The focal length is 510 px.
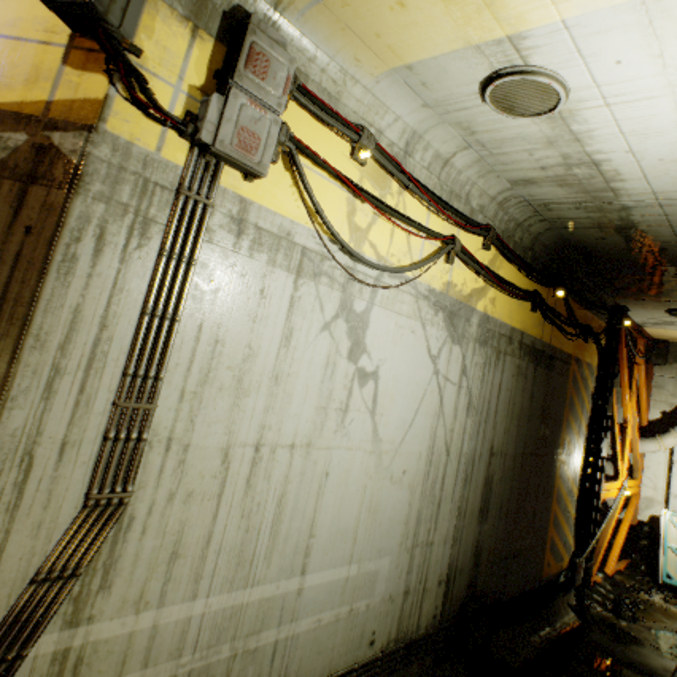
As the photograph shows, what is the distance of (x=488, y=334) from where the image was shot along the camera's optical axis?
25.5 ft

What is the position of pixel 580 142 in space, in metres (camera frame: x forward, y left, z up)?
(5.36, -2.77, 2.24)

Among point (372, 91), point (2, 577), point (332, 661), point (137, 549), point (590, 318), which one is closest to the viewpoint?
point (2, 577)

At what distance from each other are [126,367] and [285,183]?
6.83 ft

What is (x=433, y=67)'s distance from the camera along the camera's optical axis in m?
4.65

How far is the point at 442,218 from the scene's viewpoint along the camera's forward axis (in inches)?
254

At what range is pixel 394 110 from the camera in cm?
539

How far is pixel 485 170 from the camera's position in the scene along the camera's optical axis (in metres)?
6.61

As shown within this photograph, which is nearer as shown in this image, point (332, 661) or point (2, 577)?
point (2, 577)

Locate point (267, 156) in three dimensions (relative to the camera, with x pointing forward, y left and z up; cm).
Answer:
(420, 59, 156)

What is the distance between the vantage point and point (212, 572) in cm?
466

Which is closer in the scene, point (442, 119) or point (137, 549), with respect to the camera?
point (137, 549)

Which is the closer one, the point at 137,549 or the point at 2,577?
the point at 2,577

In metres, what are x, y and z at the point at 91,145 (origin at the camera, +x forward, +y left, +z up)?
(3.42, 1.66, 1.32)

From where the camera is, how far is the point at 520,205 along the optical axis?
7.54m

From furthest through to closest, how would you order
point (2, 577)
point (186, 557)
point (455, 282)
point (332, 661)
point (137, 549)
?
point (455, 282) > point (332, 661) > point (186, 557) > point (137, 549) > point (2, 577)

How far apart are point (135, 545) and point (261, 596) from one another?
4.96 feet

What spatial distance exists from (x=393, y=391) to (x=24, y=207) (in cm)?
415

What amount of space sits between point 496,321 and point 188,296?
210 inches

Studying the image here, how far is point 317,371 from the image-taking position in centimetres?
522

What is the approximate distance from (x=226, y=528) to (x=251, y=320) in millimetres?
1791

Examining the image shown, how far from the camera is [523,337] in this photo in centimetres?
872

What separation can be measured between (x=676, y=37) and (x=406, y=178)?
2930 millimetres
